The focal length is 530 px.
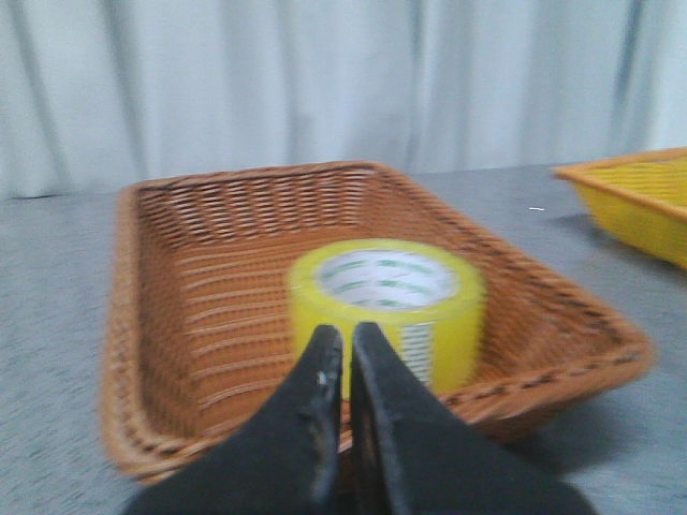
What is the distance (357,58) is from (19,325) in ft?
1.455

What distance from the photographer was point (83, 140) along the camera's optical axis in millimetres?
591

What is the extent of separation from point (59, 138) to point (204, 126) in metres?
0.154

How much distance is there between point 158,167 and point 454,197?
0.356 m

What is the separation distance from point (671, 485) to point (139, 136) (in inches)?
22.85

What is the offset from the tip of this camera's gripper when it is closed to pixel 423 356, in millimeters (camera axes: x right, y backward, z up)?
(40, -145, -27)

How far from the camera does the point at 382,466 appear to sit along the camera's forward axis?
0.064 m

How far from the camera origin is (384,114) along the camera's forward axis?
26.12 inches

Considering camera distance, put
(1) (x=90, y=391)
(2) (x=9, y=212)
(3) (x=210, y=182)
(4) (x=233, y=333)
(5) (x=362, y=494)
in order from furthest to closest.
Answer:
1. (2) (x=9, y=212)
2. (3) (x=210, y=182)
3. (4) (x=233, y=333)
4. (1) (x=90, y=391)
5. (5) (x=362, y=494)

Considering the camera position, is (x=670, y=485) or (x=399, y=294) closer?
(x=670, y=485)

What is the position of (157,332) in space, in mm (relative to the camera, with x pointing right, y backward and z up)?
(-100, -286, -52)

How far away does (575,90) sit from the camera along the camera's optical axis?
763 mm

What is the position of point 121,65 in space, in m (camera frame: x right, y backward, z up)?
(-0.240, -0.577, 0.184)

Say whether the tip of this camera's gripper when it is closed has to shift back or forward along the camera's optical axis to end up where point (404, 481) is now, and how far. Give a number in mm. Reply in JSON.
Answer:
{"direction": "back", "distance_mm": 60}

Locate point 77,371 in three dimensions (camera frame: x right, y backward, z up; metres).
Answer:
(-0.162, -0.325, -0.083)

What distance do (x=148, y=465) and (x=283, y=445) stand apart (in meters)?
0.134

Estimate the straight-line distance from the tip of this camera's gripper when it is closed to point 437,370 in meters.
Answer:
0.163

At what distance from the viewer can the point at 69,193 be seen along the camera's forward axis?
24.23 inches

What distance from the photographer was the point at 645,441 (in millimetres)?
281

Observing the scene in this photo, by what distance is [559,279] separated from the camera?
11.96 inches

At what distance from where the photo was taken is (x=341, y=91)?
64.1 centimetres

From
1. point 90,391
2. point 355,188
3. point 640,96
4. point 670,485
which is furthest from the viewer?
point 640,96

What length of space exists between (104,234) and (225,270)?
0.168 meters

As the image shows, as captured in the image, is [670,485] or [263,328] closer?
[670,485]

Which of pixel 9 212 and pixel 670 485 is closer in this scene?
pixel 670 485

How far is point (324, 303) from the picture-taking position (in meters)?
0.278

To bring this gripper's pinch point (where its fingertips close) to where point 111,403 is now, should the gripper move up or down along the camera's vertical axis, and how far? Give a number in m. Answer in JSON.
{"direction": "down", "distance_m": 0.031}
